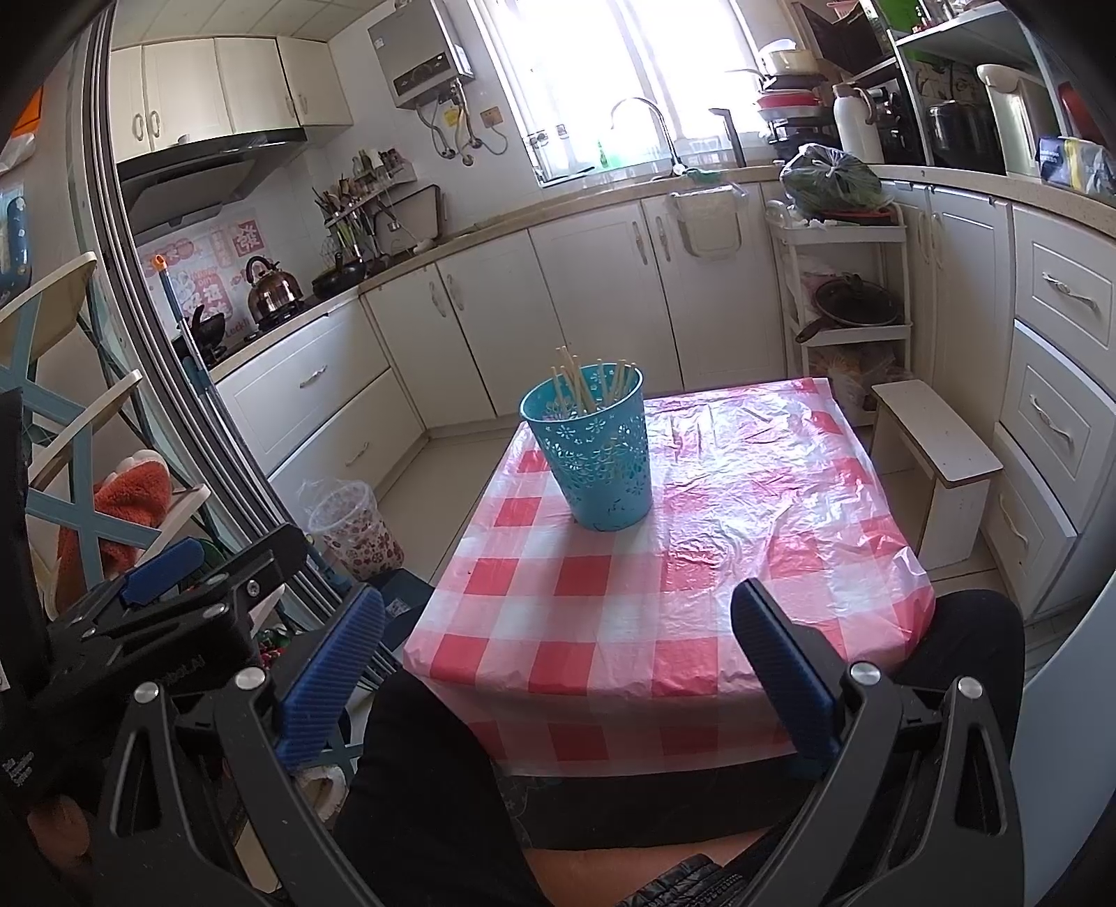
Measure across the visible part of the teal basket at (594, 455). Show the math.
Real span ≈ 10.9 cm
Opposite edges: (547, 460), (647, 447)
Apparent span = √((647 - 547)² + (460 - 447)²) = 101 px
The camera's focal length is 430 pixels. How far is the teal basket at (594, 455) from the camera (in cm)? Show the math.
Depth = focal length × real span / apparent span = 430 × 10.9 / 101 = 46.4 cm
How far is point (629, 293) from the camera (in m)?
1.282
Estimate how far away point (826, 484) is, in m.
0.432
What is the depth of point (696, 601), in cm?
37.7
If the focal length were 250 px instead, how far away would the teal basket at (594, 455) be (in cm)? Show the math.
Depth = focal length × real span / apparent span = 250 × 10.9 / 101 = 27.0 cm
